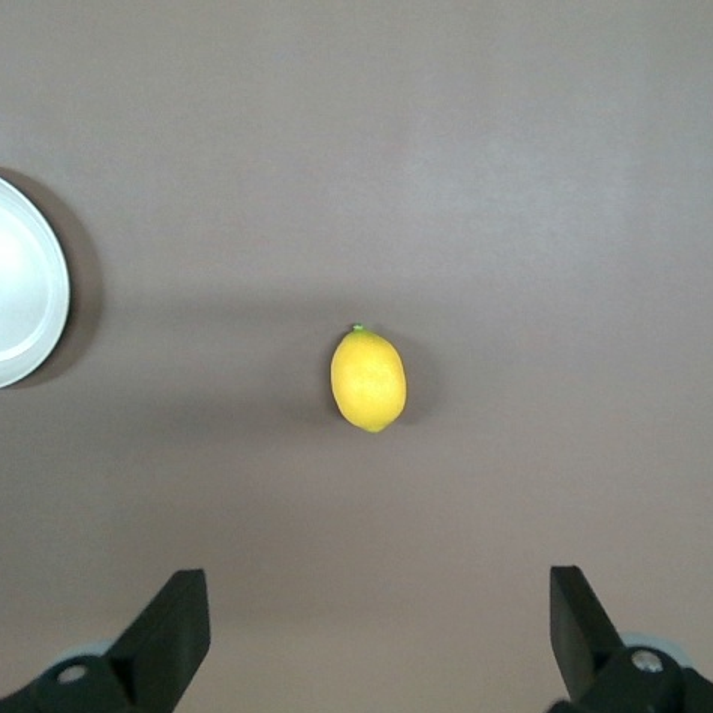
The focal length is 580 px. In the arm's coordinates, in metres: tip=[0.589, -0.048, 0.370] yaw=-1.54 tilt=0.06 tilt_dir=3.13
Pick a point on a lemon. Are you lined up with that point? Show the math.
Lemon: pixel (367, 379)
Where the gripper would land: (403, 355)
Gap right in the picture ≈ -0.028 m
Gap up in the picture ≈ -0.011 m
Picture right, in the arm's axes = (cos(yaw), sin(yaw)) = (cos(-1.54), sin(-1.54)) = (0.031, -1.000)
Picture up, in the arm's axes = (-sin(yaw), cos(yaw)) = (1.000, 0.031)
Move = gap right × picture right + gap up × picture up = -0.028 × (0.031, -1.000) + (-0.011) × (1.000, 0.031) = (-0.012, 0.028) m
Goal = tip + move = (0.589, -0.048) + (-0.012, 0.028) = (0.577, -0.020) m
Length of the move = √((-0.012)² + 0.028²) = 0.030 m
Lined up (within 0.02 m)? 0.030 ≥ 0.02, so no
